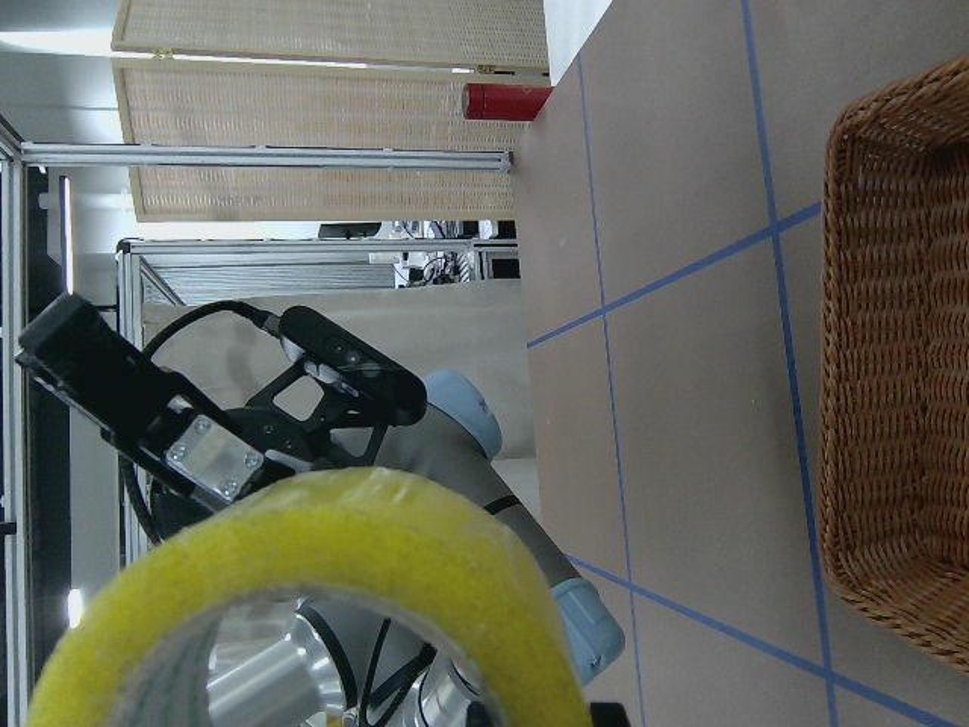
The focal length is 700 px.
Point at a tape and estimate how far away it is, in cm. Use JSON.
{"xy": [305, 586], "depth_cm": 10.1}
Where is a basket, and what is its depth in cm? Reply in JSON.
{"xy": [903, 377], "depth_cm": 48.4}
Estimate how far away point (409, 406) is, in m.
0.369
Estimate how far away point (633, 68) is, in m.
0.904
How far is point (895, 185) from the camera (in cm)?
47.6
